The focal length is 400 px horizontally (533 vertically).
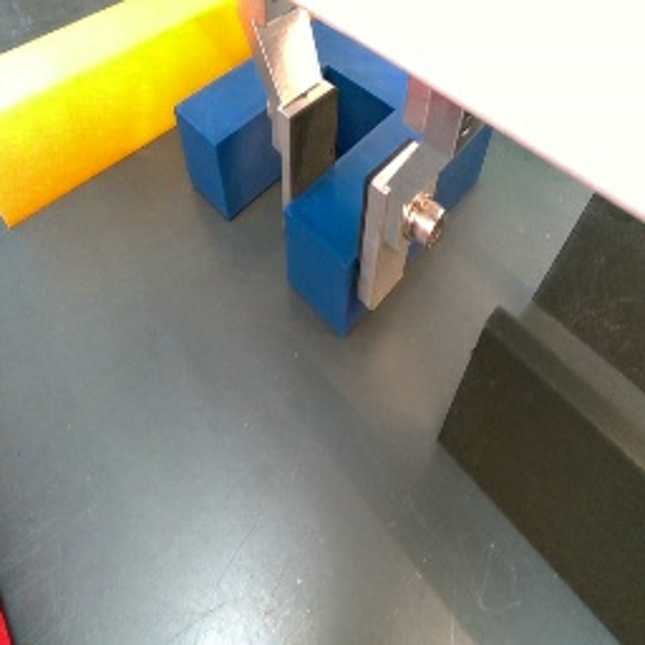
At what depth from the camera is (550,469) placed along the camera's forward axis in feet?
0.314

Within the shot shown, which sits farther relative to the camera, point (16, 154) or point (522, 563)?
point (16, 154)

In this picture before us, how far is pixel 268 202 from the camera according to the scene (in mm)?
185

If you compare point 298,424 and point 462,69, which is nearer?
point 462,69

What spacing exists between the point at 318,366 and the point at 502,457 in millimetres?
64

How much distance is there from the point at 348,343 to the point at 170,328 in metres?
0.069

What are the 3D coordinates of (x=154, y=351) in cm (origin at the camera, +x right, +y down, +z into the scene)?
(-6.0, 0.7, 14.9)

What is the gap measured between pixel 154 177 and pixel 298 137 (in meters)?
0.092

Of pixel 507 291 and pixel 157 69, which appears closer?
pixel 507 291

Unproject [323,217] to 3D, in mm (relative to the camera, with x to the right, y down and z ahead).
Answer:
(3, -30, 146)

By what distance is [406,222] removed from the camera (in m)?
0.119

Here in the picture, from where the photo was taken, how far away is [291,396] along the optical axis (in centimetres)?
13.9

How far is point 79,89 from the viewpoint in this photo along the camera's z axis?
0.574 ft

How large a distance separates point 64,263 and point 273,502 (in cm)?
12.3

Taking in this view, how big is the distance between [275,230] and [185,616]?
11.7cm

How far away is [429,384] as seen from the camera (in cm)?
14.1

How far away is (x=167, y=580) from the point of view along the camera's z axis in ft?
0.370

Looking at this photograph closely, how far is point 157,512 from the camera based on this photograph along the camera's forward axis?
0.122 metres

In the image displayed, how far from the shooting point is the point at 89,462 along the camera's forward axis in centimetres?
12.9

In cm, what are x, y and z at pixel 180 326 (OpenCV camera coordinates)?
(-5.3, 0.0, 15.4)

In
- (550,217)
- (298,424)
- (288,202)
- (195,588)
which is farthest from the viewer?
(550,217)

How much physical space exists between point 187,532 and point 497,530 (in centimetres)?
9.4

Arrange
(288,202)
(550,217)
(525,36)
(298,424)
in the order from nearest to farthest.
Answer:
(525,36)
(298,424)
(288,202)
(550,217)
